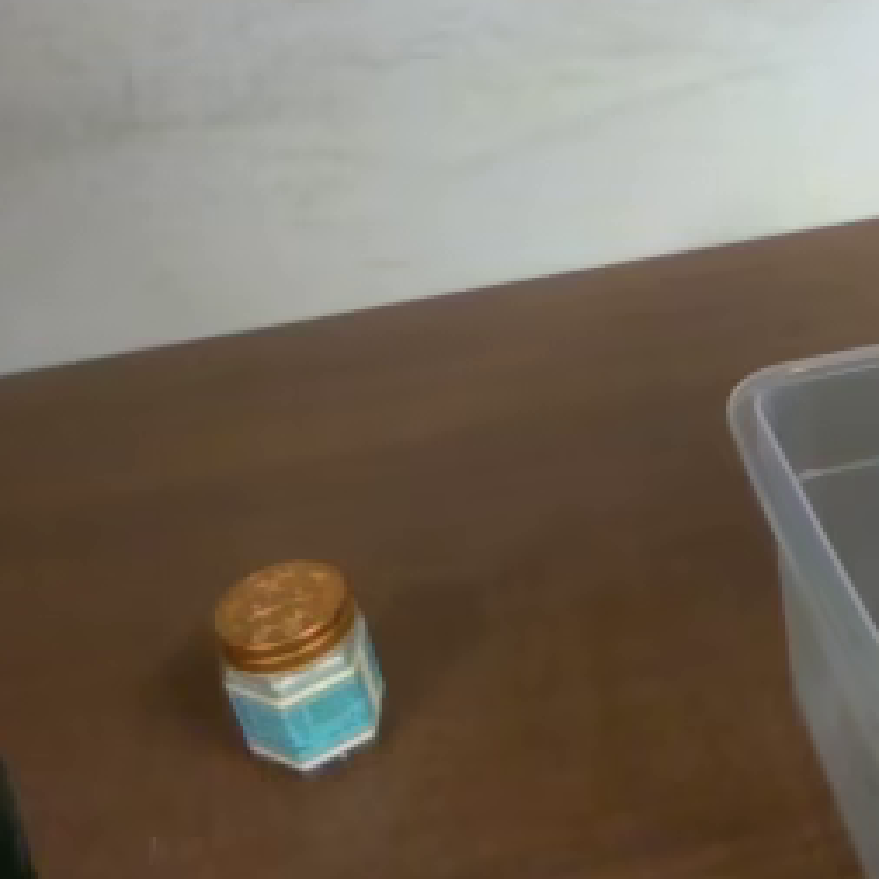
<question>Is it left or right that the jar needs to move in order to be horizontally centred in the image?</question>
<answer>right</answer>
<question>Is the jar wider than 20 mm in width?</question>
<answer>Yes.</answer>
